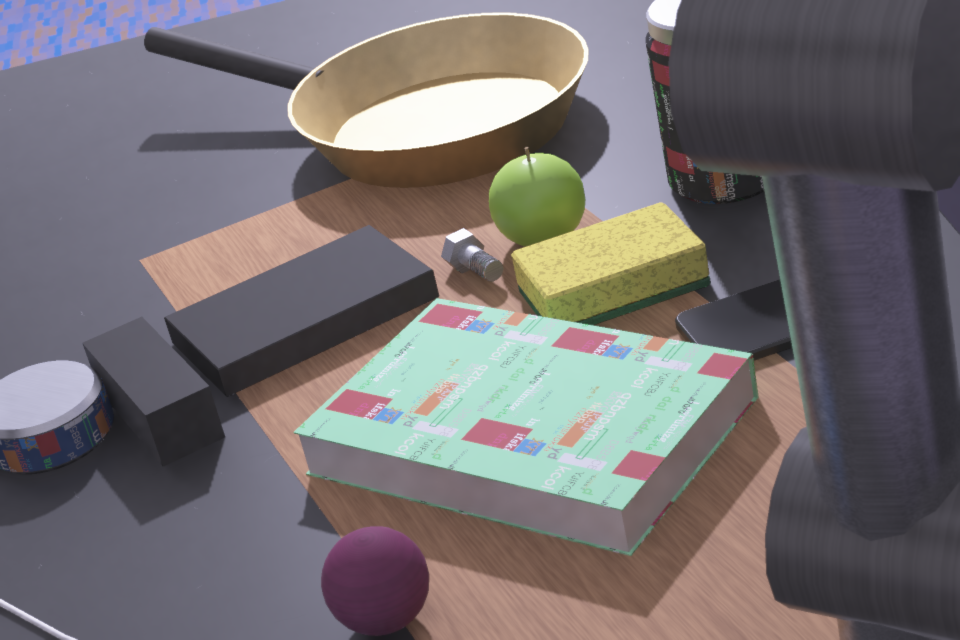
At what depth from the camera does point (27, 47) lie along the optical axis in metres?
3.67

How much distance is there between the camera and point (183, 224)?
146.7 centimetres

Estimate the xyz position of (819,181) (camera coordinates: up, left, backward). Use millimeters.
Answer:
(45, -110, -621)

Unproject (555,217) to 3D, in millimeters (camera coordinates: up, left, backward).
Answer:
(69, -51, -1293)

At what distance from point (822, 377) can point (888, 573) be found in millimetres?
88

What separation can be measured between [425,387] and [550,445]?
0.11m

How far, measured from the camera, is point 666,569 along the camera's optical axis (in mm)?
1008

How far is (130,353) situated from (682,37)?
69.3 centimetres

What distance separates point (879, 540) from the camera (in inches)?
28.02

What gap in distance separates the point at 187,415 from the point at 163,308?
0.644 ft

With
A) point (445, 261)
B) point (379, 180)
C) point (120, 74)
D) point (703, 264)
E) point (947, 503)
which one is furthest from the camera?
point (120, 74)

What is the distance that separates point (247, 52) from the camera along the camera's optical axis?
5.206 ft

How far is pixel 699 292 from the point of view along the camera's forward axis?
1.24 metres

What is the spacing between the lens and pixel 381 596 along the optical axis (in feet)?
3.19

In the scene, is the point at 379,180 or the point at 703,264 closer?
the point at 703,264

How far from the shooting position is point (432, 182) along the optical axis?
4.713 feet

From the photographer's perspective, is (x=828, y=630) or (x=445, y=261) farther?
(x=445, y=261)
